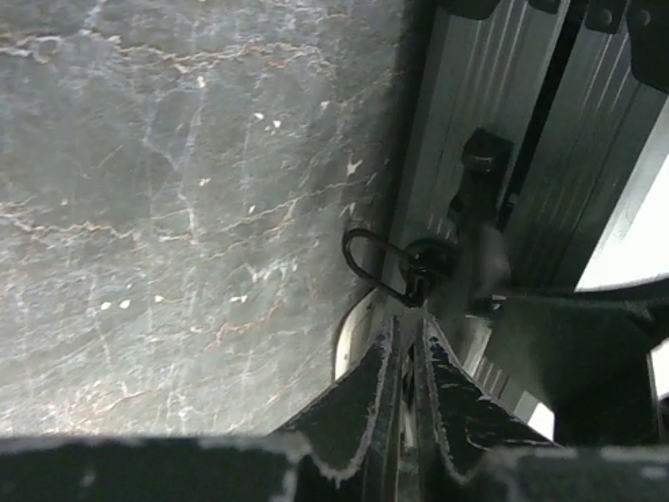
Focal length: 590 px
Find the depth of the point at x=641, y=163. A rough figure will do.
approximately 8 inches

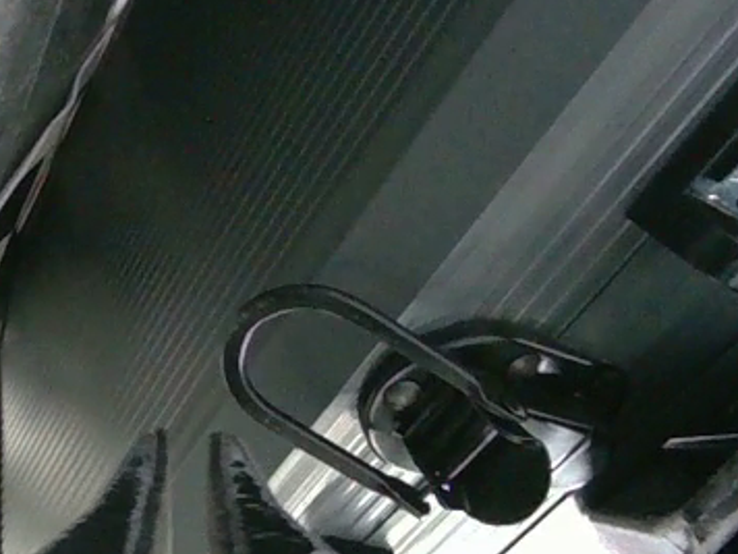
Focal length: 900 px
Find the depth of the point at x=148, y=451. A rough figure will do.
approximately 5 inches

